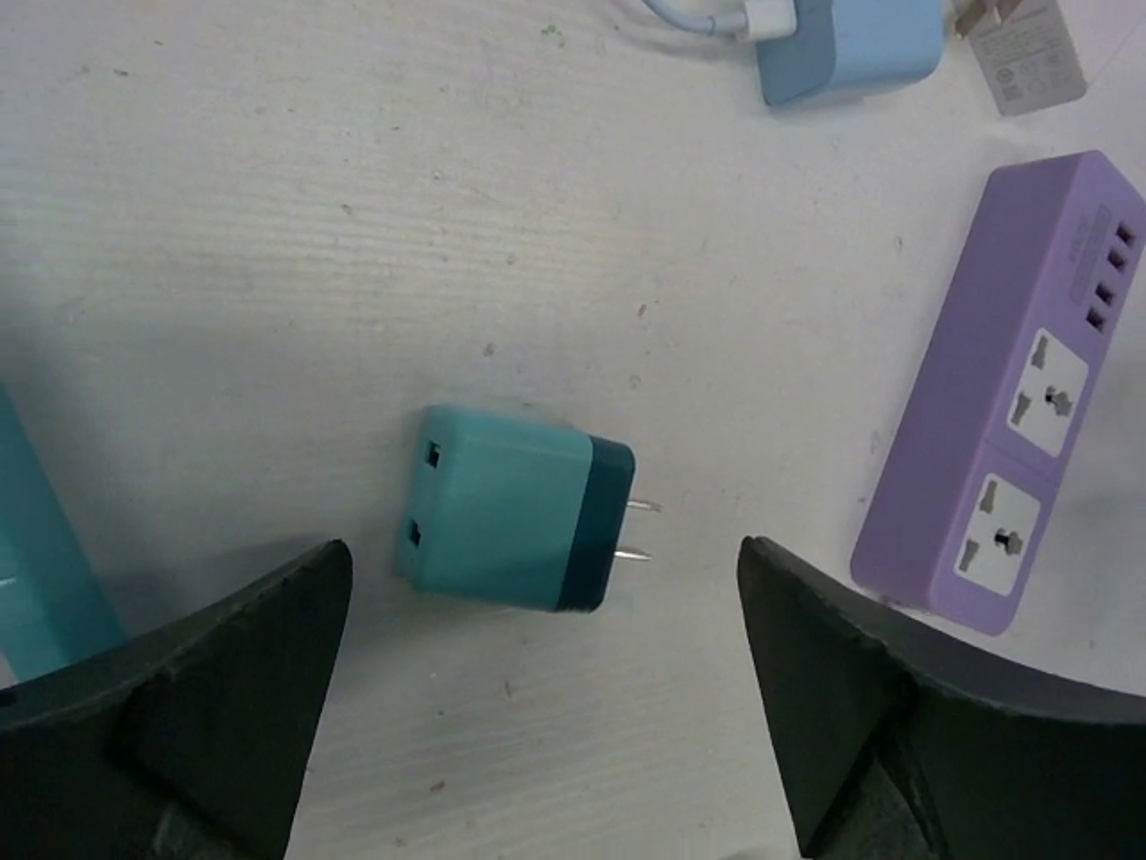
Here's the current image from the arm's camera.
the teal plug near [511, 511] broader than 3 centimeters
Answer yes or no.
Yes
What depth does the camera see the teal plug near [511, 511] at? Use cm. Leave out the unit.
14.8
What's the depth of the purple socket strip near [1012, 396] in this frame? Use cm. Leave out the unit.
21.6
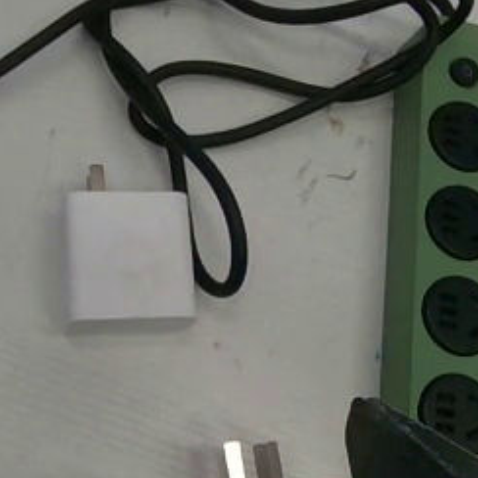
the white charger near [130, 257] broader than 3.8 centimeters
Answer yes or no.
Yes
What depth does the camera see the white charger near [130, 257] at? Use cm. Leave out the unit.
31.5
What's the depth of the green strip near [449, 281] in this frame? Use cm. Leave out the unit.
34.0
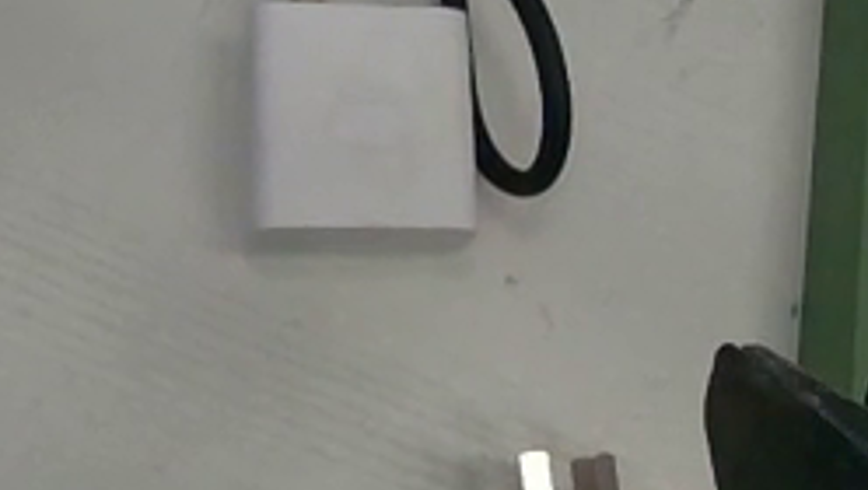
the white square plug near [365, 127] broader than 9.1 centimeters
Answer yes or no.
No
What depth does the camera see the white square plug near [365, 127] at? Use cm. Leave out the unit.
32.0
